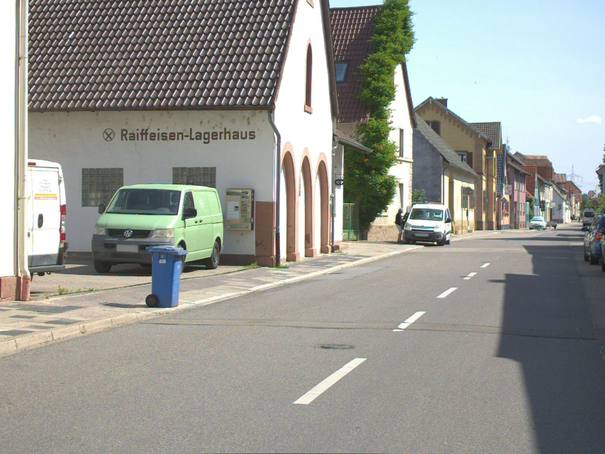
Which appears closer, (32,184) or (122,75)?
(32,184)

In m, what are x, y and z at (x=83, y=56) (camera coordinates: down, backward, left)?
(-4.60, -35.12, 5.95)

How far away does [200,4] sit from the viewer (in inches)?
1410

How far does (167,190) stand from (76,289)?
621 cm

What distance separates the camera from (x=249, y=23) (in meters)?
34.4

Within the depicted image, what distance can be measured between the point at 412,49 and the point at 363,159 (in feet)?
20.6

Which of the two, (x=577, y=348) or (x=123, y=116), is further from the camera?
(x=123, y=116)

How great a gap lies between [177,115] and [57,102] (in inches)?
127

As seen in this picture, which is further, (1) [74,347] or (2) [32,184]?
(2) [32,184]

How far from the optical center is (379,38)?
60.3m

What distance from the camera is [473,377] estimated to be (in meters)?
12.0

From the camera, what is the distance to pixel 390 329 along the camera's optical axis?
16467mm

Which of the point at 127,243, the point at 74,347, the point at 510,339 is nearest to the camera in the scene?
the point at 74,347

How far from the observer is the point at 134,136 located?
3370 centimetres

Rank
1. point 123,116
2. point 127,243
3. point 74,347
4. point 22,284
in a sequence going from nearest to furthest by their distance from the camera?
point 74,347 < point 22,284 < point 127,243 < point 123,116

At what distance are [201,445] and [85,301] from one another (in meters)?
11.5

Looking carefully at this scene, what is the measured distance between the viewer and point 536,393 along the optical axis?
35.8 feet

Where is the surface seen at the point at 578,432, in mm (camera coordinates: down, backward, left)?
(1434, -9115, -1934)

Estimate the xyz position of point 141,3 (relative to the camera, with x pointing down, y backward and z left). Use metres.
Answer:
(-6.24, -36.42, 4.53)

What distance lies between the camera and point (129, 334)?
609 inches

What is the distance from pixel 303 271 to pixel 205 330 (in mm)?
15102

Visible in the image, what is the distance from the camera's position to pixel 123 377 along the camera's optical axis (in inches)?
453

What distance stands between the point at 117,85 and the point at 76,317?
17.9 metres
